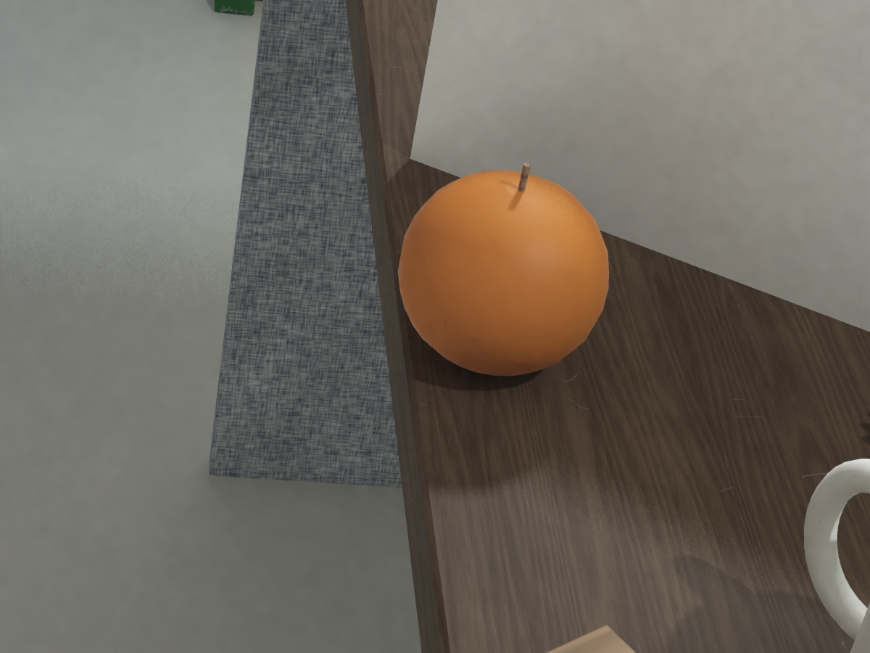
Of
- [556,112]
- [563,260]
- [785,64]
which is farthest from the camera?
[556,112]

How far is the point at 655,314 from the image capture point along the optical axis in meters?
0.731

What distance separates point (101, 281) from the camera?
193.9 cm

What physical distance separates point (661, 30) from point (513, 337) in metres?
0.151

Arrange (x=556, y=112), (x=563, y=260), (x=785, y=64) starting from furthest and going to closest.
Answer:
(x=556, y=112)
(x=785, y=64)
(x=563, y=260)

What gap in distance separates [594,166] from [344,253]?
0.842 metres

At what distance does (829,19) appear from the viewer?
691 millimetres

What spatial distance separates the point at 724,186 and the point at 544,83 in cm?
8.2

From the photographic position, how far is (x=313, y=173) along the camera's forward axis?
1.544 meters

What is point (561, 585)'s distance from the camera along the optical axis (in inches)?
23.46

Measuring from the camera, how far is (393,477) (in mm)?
1740

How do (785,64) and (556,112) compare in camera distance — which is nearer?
(785,64)

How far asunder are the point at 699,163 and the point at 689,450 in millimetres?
133

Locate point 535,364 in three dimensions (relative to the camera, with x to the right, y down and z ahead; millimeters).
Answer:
(35, 13, 659)

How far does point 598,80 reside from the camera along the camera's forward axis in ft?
2.438

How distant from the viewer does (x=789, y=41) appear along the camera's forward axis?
2.303 feet

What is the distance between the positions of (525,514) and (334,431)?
1.088m

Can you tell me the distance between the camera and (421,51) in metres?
0.880

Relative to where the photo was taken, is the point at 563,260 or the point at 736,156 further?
the point at 736,156

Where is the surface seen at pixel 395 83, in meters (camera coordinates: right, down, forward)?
(-0.018, -0.109, 0.851)

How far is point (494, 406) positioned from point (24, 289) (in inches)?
51.79

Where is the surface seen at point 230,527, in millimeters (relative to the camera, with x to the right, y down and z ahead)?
(-179, 176, 1667)

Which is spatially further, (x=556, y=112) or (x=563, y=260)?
(x=556, y=112)
